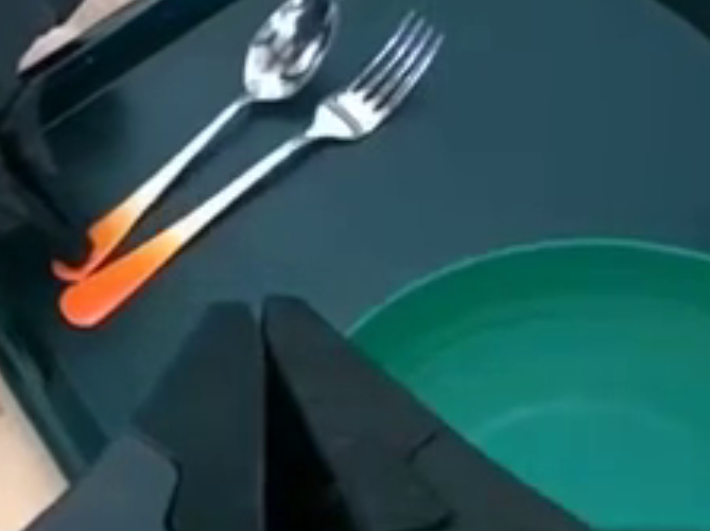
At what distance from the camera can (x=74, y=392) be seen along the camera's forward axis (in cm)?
44.6

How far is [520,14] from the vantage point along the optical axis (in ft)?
1.704

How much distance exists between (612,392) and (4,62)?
26.7 centimetres

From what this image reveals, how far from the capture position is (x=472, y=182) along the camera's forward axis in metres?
0.482

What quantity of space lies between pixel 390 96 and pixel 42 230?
0.581ft

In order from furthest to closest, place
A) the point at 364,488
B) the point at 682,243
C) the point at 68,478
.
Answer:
the point at 682,243
the point at 68,478
the point at 364,488

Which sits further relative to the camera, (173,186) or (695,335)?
(173,186)

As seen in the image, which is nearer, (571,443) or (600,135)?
(571,443)

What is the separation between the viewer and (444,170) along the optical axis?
0.485 meters

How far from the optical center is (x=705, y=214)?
0.472 metres

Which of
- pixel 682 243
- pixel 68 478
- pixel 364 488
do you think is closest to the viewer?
pixel 364 488

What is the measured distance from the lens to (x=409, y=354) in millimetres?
426

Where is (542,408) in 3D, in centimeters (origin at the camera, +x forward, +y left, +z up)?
(43.1, -7.0, -5.5)

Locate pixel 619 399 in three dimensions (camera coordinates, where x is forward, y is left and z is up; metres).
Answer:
(0.430, -0.098, -0.050)

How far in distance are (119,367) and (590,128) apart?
237 millimetres

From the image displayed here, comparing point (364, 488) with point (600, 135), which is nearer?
point (364, 488)

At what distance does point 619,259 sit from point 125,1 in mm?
287

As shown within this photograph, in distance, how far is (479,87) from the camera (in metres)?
0.503

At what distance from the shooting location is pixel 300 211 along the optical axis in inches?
18.83

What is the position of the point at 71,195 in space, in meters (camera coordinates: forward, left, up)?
(0.482, 0.136, 0.033)

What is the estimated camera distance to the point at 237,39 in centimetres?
52.0

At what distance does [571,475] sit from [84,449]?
0.190 metres
